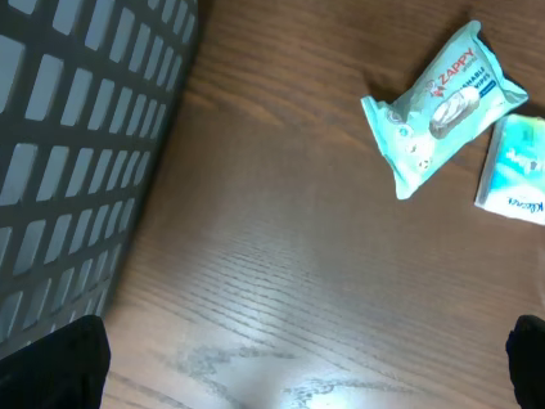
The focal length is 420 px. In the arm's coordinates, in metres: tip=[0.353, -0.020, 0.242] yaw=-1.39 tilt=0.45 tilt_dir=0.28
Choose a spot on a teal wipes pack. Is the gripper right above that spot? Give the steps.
Teal wipes pack: at (462, 95)
Spot straight below the gripper: (317, 230)
Error right in the picture: about 0.103 m
Error up in the picture: about 0.101 m
Picture right, in the arm's axes = (cos(yaw), sin(yaw)) = (cos(-1.39), sin(-1.39)) = (0.180, -0.984)
Picture up, in the arm's axes = (-sin(yaw), cos(yaw)) = (0.984, 0.180)
Move = error right * picture right + error up * picture up = 0.103 * (0.180, -0.984) + 0.101 * (0.984, 0.180) = (0.118, -0.083) m
New position = tip + move = (0.353, -0.020) + (0.118, -0.083) = (0.471, -0.103) m
Distance to move = sqrt(0.118^2 + (-0.083)^2) = 0.144 m
Lined up (within 0.02 m)? 0.144 >= 0.02, so no
